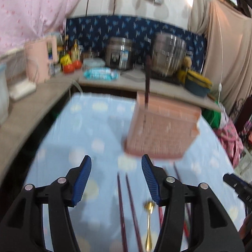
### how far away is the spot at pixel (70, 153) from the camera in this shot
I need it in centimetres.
The spot at pixel (70, 153) sits about 27.2 cm away.

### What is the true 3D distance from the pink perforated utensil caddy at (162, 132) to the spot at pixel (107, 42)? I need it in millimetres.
Around 852 mm, point to point.

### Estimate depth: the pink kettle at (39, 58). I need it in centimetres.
40.0 cm or so.

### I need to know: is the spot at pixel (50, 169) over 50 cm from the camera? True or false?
False

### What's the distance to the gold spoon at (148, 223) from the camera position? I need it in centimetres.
That's 18.1 cm.

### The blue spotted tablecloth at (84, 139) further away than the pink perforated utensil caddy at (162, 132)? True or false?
True

